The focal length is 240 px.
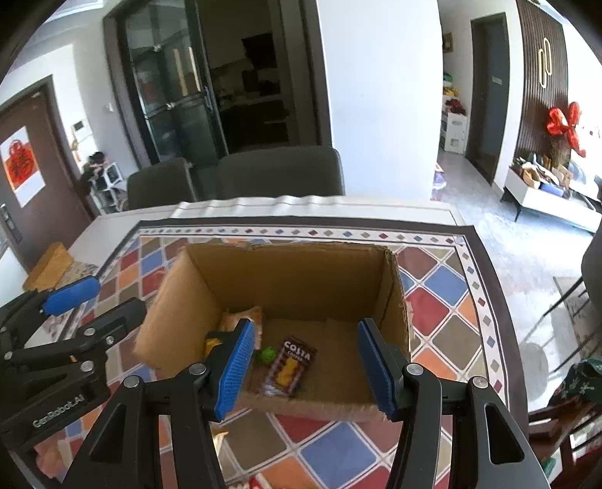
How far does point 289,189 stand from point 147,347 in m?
0.527

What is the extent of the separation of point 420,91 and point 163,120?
1.700m

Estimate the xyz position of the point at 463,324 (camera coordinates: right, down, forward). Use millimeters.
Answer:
(246, 116, 281)

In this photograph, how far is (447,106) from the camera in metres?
2.441

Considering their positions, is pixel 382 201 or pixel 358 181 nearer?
pixel 382 201

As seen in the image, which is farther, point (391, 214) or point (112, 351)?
point (391, 214)

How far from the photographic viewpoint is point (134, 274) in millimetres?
466

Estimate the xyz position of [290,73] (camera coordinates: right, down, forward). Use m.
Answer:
(-0.068, -1.041, 1.155)

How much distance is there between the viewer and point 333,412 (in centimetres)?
13.3

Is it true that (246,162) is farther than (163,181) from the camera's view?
No

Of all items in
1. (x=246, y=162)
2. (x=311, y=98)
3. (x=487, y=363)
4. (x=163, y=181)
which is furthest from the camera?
(x=311, y=98)

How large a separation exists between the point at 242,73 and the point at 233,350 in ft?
12.347

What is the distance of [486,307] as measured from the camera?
11.43 inches

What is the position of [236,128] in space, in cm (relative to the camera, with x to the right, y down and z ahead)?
(-95.6, -172.0, 310.3)

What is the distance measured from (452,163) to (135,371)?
3312mm

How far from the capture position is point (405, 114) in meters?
1.001

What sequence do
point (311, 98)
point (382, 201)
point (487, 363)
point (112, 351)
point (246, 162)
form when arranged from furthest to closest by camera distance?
point (311, 98) → point (246, 162) → point (382, 201) → point (112, 351) → point (487, 363)

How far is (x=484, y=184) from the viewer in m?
2.011

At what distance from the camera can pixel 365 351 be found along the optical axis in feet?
0.300

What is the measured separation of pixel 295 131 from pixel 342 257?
1.461 meters

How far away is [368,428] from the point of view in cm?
20.5

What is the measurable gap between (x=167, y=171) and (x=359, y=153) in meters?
0.965

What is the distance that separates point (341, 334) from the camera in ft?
0.974
